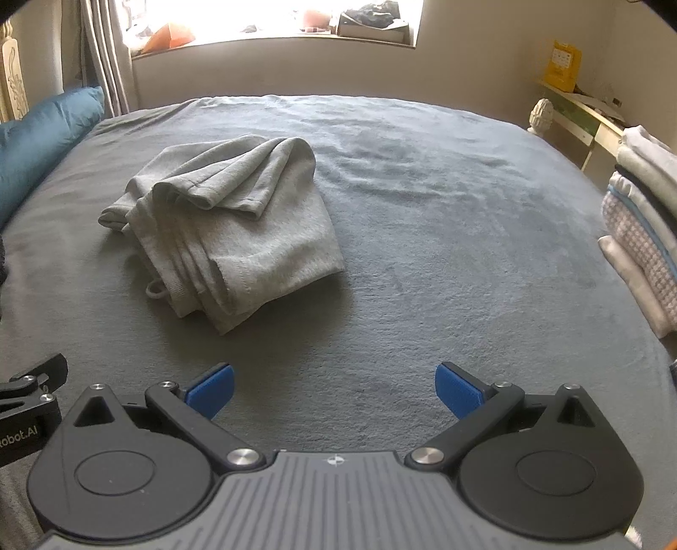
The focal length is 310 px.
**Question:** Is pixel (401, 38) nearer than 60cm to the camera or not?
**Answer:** No

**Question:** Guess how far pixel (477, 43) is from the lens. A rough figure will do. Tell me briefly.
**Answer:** Looks like 110cm.

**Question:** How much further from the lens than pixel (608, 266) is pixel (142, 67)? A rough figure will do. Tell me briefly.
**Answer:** 64cm farther.

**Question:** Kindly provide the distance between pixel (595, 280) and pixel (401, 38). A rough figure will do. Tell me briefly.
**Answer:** approx 151cm

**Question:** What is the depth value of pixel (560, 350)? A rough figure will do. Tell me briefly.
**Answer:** Around 29cm.

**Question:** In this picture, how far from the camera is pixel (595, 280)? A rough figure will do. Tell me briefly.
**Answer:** The depth is 38cm.

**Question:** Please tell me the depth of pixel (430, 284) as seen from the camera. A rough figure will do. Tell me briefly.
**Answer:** Roughly 34cm.

